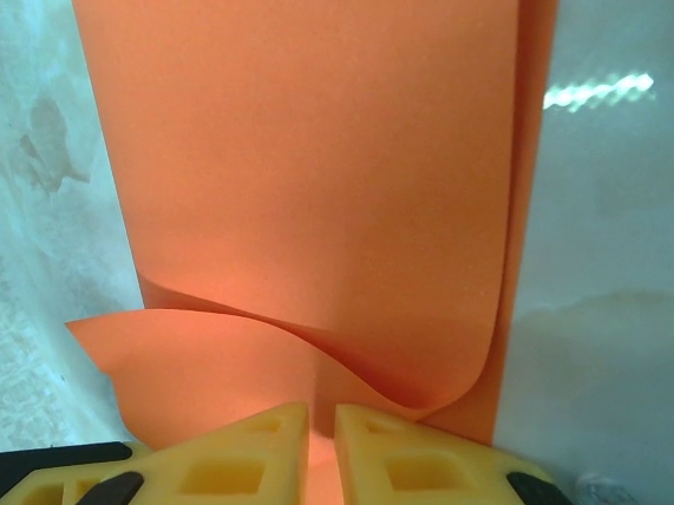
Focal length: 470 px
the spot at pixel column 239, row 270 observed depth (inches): 3.8
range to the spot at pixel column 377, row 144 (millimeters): 65
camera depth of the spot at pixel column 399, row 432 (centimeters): 7.6
